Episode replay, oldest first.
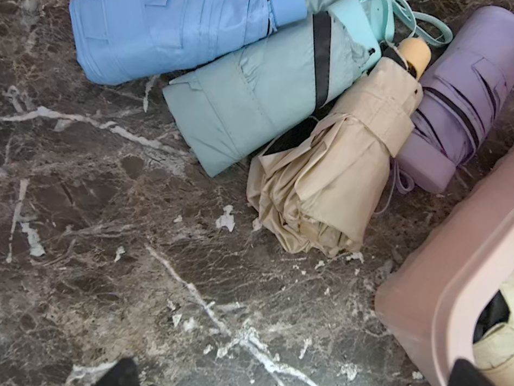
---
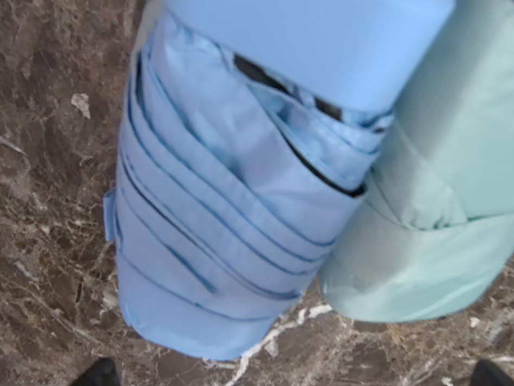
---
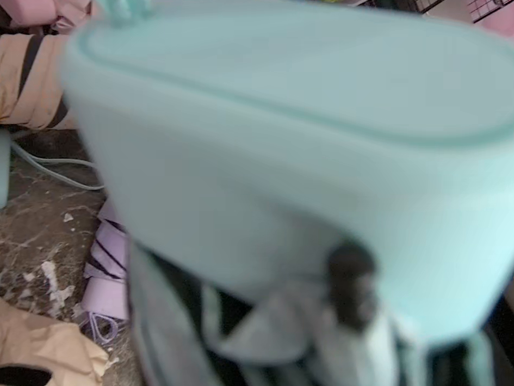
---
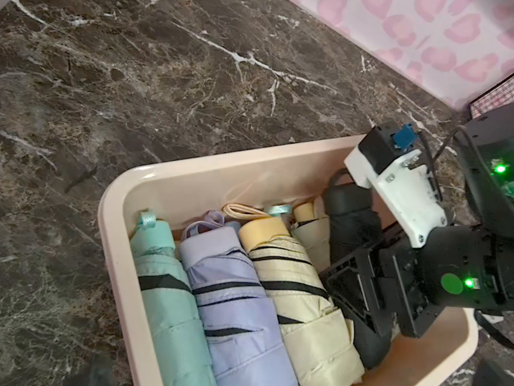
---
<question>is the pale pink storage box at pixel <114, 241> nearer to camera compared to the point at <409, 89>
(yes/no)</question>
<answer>Yes</answer>
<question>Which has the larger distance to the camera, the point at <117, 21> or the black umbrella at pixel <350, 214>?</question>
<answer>The farther one is the point at <117, 21>.</answer>
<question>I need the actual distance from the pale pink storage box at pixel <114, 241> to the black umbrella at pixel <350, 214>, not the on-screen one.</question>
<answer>19.3 cm</answer>
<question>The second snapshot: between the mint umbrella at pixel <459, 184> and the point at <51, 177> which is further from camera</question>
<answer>That would be the point at <51, 177>.</answer>
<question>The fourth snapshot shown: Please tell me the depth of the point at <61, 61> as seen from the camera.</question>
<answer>Depth: 42.8 cm.</answer>
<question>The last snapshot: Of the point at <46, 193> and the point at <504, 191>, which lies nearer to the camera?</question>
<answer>That would be the point at <504, 191>.</answer>
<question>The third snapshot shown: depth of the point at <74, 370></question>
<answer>Maybe 24.2 cm.</answer>
